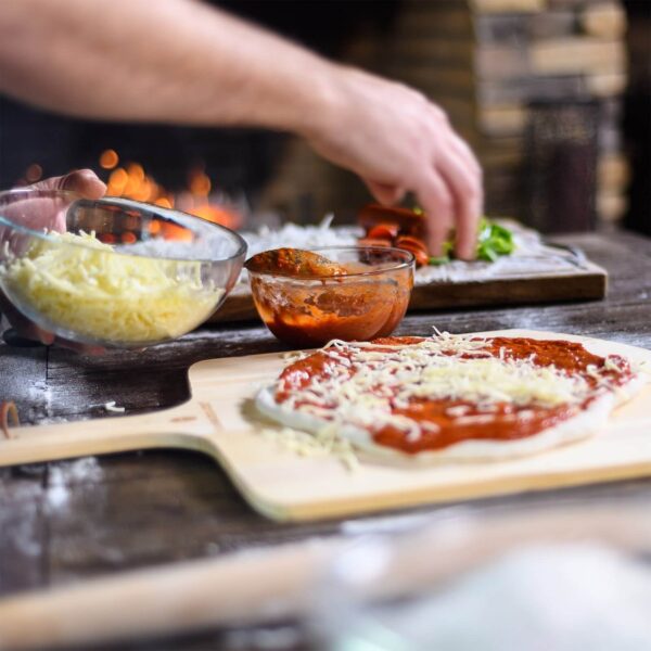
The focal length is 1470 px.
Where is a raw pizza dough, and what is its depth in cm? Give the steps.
Location: (464, 447)
Edges: (266, 415), (640, 388)
Apparent size = √((640 - 266)² + (415 - 388)²) = 375 px
Real size ≈ 22.6 cm
Depth = focal length · real size / apparent size = 1470 · 22.6 / 375 = 88.6 cm
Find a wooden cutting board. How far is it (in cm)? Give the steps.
Location: (482, 289)
Edges: (212, 318), (605, 272)
Apparent size = √((605 - 212)² + (318 - 272)²) = 396 px
Real size ≈ 34.5 cm
Depth = focal length · real size / apparent size = 1470 · 34.5 / 396 = 128.1 cm
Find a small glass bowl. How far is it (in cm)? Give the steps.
Location: (337, 296)
Edges: (259, 314), (411, 281)
Apparent size = √((411 - 259)² + (314 - 281)²) = 156 px
Real size ≈ 11.6 cm
Depth = focal length · real size / apparent size = 1470 · 11.6 / 156 = 109.3 cm
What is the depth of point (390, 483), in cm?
84.5
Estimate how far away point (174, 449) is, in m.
0.929
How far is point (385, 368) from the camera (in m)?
0.976
